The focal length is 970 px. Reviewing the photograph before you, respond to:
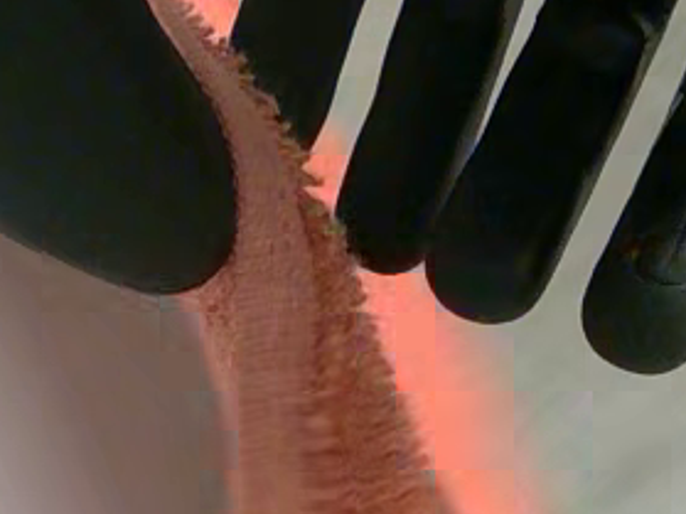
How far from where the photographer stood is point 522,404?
0.631m

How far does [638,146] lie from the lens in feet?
2.006

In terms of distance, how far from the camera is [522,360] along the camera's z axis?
0.634m

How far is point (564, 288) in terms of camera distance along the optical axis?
0.624 m

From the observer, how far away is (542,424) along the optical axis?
2.043 ft

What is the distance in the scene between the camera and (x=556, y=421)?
61.8 cm
